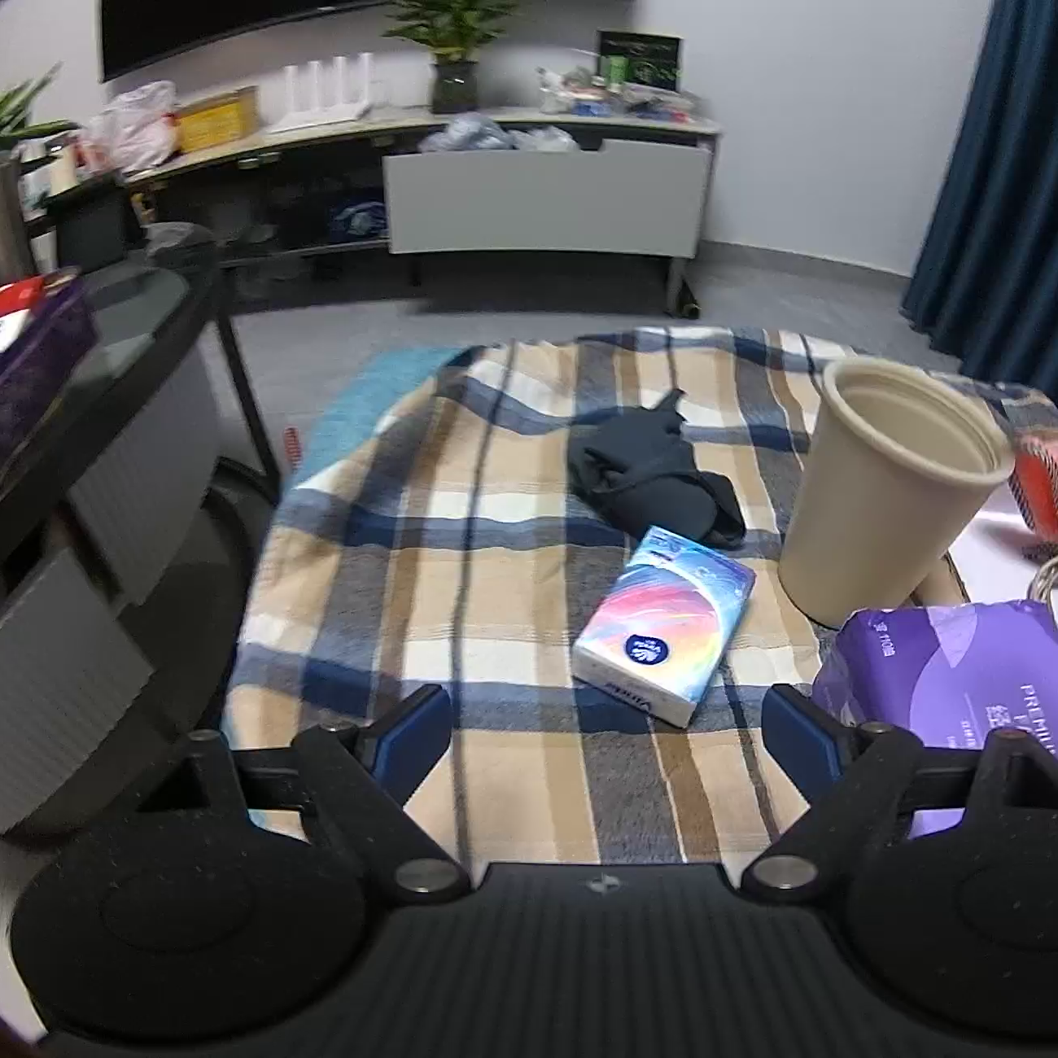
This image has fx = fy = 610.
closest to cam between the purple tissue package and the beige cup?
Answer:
Looks like the purple tissue package.
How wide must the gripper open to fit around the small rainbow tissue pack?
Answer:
Maybe 4.6 cm.
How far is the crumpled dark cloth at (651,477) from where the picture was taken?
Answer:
That's 23.4 cm.
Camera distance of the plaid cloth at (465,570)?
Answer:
Estimated at 23.2 cm.
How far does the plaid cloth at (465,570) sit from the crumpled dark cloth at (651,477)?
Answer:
~8.2 cm
